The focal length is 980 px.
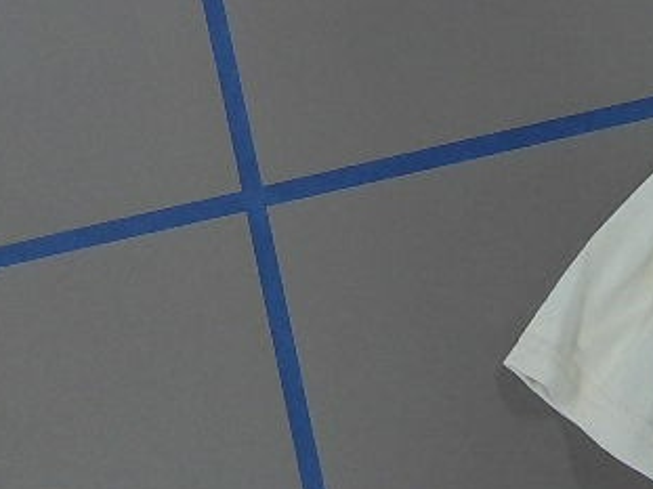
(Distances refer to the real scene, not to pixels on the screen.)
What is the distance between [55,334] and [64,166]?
3.17 inches

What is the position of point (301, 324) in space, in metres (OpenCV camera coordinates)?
(-0.012, 0.037, 0.470)

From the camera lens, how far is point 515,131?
1.497ft

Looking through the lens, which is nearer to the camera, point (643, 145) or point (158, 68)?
point (643, 145)

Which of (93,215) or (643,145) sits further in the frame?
(93,215)

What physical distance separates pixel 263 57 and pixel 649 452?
0.26 metres

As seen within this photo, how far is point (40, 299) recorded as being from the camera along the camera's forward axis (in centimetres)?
48.6

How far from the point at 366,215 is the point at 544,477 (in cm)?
14.7

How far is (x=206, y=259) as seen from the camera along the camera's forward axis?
0.48 m

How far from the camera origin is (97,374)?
1.586 ft

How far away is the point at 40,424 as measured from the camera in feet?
1.60

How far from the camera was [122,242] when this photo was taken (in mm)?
481

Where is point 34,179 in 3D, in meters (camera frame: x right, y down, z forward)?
(-0.141, -0.032, 0.486)

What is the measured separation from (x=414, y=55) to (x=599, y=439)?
19.7cm

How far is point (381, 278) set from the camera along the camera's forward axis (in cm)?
46.5

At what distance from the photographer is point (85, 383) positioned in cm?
48.4

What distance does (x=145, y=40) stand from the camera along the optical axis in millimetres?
479

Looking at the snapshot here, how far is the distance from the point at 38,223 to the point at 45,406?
0.09 metres

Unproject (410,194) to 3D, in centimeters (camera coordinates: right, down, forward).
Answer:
(4.0, -2.4, 46.3)

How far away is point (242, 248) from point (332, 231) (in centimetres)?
4.4

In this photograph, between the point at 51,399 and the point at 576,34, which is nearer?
the point at 576,34
